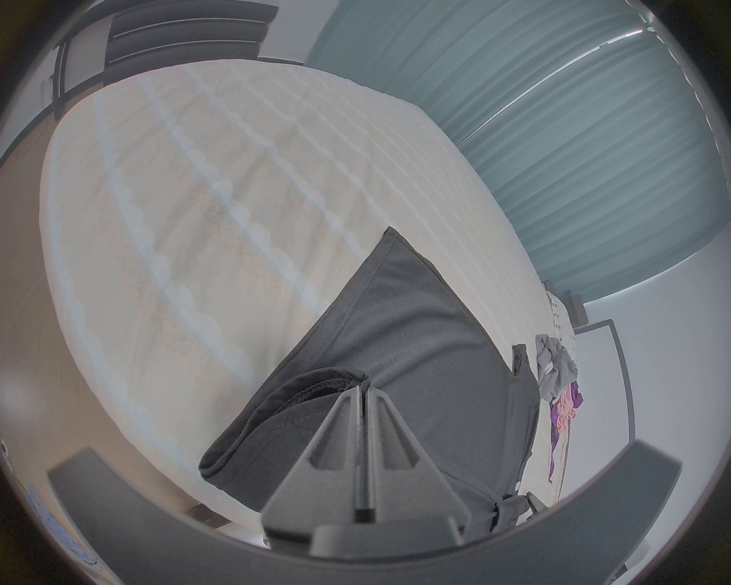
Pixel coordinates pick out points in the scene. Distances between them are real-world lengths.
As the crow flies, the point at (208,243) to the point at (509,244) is 98.0 centimeters.
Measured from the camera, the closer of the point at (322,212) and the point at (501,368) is the point at (322,212).
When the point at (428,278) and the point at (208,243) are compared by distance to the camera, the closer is the point at (208,243).
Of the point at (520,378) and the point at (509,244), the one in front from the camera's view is the point at (520,378).
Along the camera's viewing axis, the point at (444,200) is 41.1 centimeters out.
